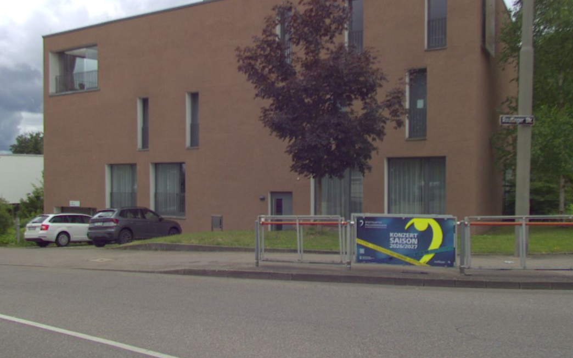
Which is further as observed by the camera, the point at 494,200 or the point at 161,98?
the point at 161,98

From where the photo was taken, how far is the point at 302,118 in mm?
16517

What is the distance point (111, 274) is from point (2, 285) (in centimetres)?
257

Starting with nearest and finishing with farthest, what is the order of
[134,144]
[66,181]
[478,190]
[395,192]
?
[478,190] → [395,192] → [134,144] → [66,181]

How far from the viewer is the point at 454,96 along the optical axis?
66.2 feet

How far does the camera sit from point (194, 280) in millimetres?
11265

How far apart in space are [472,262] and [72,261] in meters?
12.0

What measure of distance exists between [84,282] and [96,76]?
64.0ft

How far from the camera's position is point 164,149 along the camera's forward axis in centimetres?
2631

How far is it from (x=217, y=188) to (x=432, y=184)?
9.40 m

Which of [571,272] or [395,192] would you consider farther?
[395,192]

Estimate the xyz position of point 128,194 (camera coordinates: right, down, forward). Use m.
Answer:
(-8.24, 0.79, 27.88)

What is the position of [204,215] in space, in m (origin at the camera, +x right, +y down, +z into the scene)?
(-3.83, 1.65, 25.21)

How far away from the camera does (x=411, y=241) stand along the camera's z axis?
10.5m

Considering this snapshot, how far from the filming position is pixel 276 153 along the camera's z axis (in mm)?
23475

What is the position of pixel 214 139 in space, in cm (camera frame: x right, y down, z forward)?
(-336, -178, 2500)

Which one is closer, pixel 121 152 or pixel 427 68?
pixel 427 68

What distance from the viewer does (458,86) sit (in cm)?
2015

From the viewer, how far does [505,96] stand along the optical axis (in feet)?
88.8

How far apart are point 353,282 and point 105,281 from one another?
527 centimetres

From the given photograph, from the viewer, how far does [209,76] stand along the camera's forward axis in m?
25.1

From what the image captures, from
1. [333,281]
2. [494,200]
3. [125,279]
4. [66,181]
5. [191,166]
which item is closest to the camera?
[333,281]

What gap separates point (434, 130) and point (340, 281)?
1162cm
